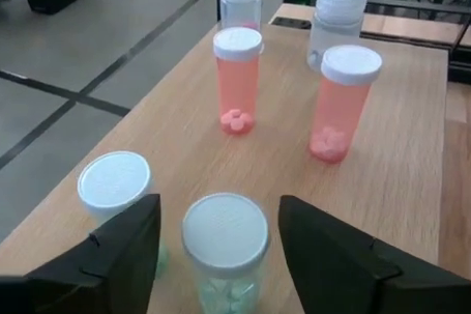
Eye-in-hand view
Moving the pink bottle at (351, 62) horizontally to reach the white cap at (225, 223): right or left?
Left.

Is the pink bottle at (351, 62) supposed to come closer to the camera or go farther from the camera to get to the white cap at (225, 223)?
Closer.

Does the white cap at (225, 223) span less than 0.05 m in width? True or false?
True.

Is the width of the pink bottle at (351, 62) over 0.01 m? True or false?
True.

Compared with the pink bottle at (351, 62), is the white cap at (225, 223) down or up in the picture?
Down.

